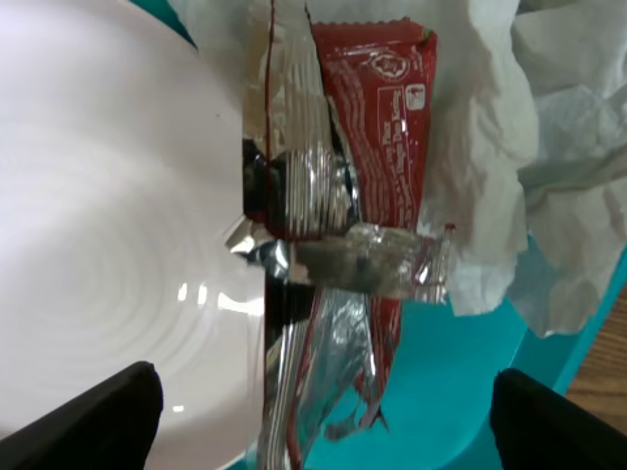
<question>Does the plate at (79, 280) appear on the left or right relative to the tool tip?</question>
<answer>The answer is left.</answer>
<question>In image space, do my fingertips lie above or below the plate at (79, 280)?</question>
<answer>In the camera image, the fingertips are below the plate at (79, 280).</answer>
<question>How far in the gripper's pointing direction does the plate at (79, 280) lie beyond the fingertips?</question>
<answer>Still 56mm.</answer>
